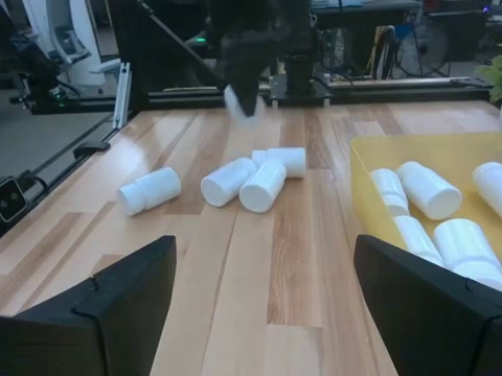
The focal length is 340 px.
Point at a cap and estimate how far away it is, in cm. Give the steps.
Pixel: (132, 198)
Edges: (127, 185), (135, 213)
Size in the image = √((135 − 127)² + (213 − 185)²) = 29 px
Actual size ≈ 3.4 cm
Distance = focal length × actual size / size in the image = 340 × 3.4 / 29 = 39.9 cm
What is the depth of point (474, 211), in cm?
36.8
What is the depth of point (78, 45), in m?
3.554
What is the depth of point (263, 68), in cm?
33.8
